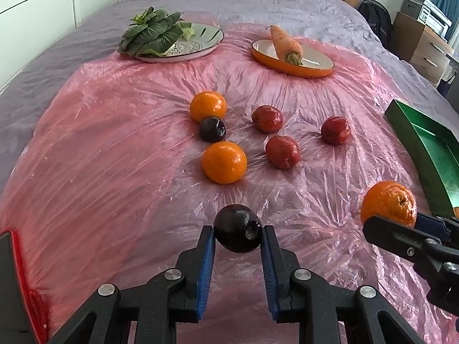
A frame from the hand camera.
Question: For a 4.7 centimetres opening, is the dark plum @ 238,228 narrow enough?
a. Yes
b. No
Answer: a

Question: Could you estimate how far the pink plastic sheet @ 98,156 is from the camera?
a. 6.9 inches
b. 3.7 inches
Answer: a

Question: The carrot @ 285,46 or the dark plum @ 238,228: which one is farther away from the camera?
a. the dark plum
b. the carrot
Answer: b

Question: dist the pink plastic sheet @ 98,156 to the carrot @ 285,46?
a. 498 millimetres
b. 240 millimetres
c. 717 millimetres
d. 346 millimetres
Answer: d

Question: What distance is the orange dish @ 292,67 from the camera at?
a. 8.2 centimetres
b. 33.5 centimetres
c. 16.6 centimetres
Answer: b

